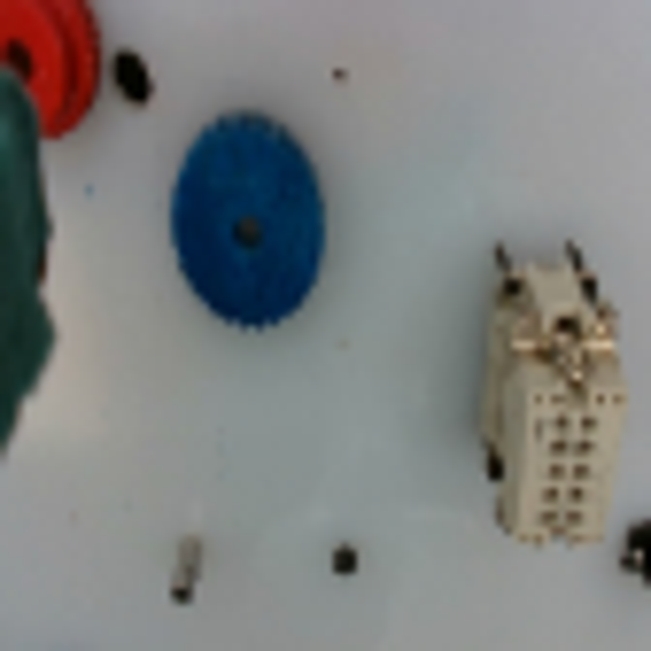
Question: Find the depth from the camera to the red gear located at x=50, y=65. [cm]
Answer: Approximately 25.9 centimeters.

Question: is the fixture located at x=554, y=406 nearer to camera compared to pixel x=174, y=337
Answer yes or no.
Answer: Yes.

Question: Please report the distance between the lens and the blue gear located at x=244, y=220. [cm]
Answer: Approximately 26.7 centimeters.

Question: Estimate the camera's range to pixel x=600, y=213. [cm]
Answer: Approximately 25.3 centimeters.

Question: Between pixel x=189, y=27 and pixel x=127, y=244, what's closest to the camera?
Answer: Pixel x=189, y=27.

